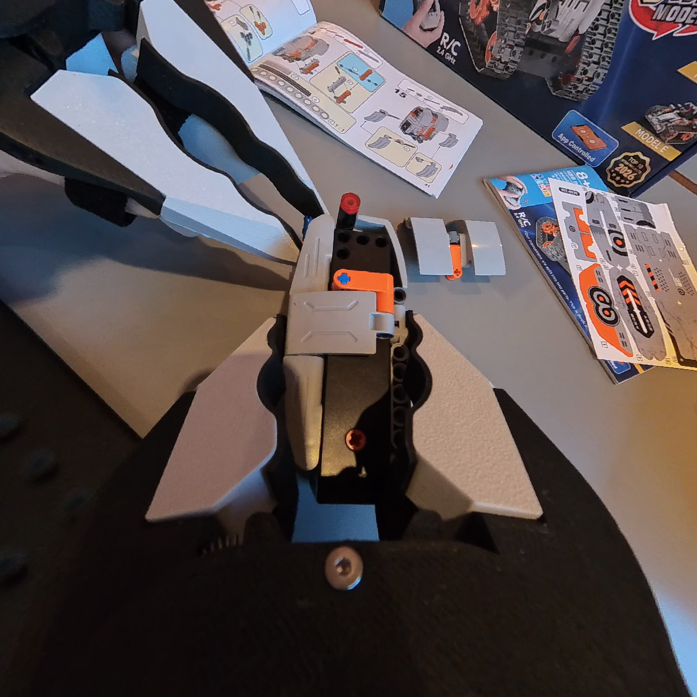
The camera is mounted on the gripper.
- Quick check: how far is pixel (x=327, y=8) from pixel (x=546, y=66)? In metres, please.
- Around 0.222 m.
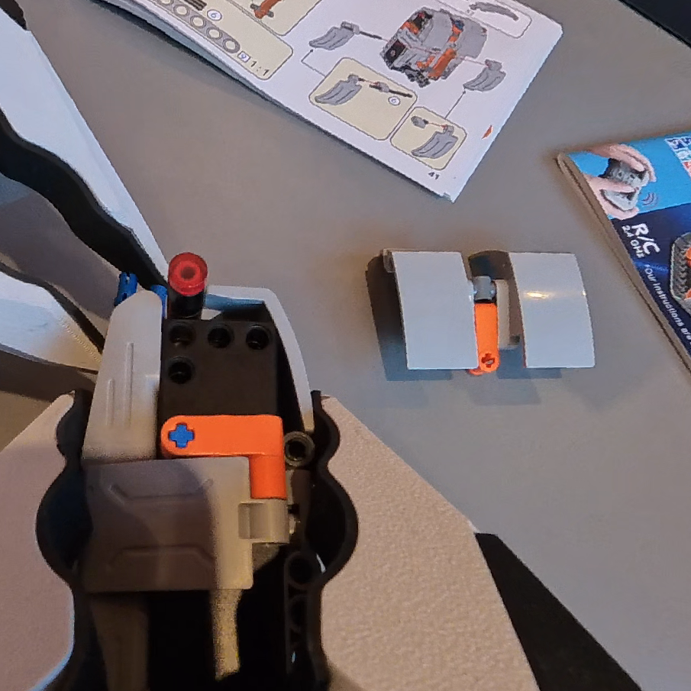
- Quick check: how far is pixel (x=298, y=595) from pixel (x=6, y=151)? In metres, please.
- Around 0.116 m.
